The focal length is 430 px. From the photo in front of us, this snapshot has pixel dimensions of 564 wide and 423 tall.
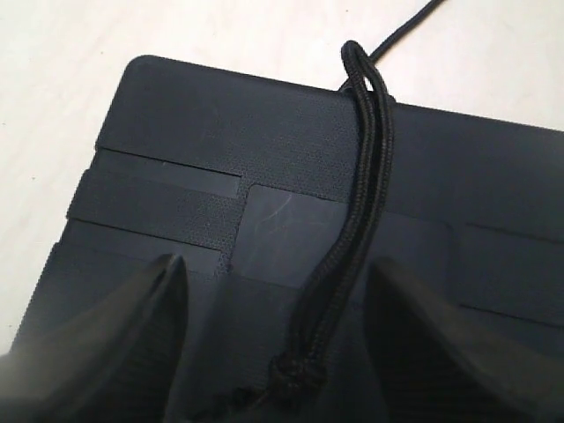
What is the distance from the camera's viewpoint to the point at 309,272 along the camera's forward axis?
0.20 m

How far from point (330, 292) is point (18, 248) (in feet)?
0.69

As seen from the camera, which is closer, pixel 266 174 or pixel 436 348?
pixel 436 348

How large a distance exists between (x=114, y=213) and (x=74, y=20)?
8.28 inches

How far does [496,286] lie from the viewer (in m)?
0.20

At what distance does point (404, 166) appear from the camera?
0.714ft

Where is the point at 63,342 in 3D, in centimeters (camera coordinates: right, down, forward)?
(-3.8, 2.6, 7.6)

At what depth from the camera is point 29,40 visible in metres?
0.34

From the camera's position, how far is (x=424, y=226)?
0.21 metres

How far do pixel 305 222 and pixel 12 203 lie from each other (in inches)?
8.23

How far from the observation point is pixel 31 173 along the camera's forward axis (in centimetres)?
30.0

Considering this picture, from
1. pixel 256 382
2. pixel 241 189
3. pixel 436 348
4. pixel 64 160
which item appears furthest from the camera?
pixel 64 160

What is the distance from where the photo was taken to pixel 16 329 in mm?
263

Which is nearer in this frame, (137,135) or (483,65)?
(137,135)

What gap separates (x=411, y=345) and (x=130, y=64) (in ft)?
0.69

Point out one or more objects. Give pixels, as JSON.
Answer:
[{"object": "cord", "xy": [365, 176]}]

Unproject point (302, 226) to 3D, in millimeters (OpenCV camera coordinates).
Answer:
(11, 16, 208)

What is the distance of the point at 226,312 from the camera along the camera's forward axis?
19.5 cm
